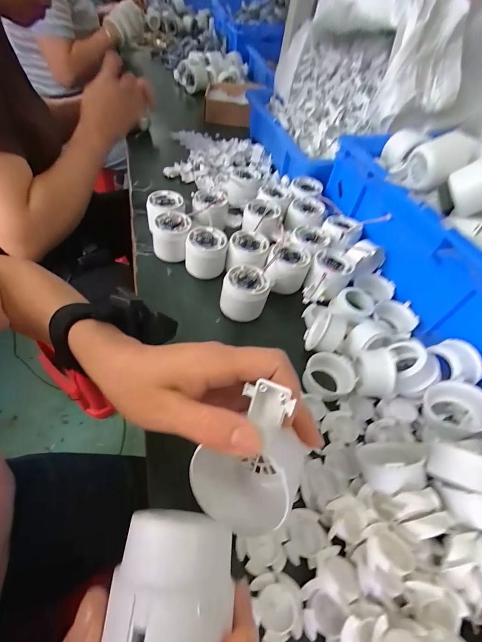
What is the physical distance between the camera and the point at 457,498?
0.754 feet

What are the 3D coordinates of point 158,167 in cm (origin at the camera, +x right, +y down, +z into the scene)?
(-21.7, -37.5, 74.3)

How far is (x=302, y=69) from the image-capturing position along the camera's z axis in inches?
28.07

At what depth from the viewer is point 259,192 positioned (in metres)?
0.506

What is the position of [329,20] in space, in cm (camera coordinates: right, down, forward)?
(15.7, -56.1, 63.6)

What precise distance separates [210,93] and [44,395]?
3.411 feet

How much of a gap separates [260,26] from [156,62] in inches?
15.43

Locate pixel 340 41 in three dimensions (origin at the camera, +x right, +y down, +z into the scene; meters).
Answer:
(0.187, -0.552, 0.671)

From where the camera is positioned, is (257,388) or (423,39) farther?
(423,39)

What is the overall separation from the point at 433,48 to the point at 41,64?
1.029 m

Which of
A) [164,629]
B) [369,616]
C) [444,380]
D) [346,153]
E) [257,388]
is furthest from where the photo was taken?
[346,153]

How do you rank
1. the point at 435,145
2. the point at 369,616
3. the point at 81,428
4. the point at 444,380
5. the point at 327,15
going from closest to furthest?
the point at 369,616, the point at 444,380, the point at 435,145, the point at 327,15, the point at 81,428

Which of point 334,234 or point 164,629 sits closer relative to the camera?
point 164,629

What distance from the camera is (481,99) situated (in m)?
0.536

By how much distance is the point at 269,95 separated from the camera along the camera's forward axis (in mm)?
750

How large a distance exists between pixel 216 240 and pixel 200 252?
0.032 metres

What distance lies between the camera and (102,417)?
0.942m

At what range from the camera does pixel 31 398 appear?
0.887 metres

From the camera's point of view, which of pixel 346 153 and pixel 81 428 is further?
pixel 81 428

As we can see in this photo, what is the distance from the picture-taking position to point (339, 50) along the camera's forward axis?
2.238 feet

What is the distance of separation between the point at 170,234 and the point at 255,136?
1.428 feet

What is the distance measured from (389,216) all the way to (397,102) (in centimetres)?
20.4

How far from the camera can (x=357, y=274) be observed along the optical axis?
44.6 centimetres
